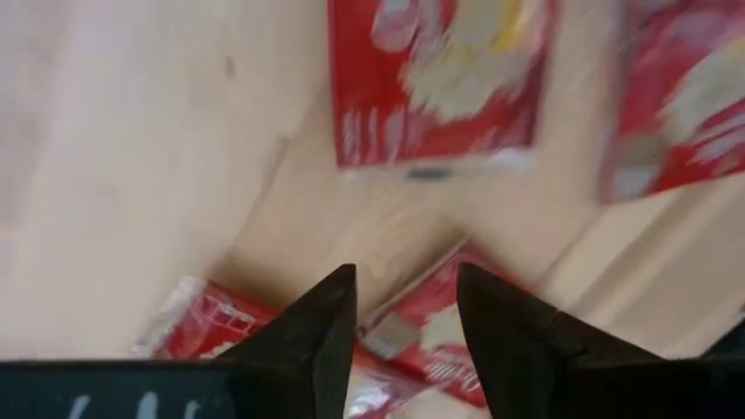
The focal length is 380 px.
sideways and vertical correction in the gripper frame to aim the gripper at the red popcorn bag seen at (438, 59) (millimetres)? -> Go 17 mm to the right and 62 mm up.
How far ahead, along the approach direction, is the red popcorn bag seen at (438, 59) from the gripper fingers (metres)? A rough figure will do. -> 0.08 m or so.
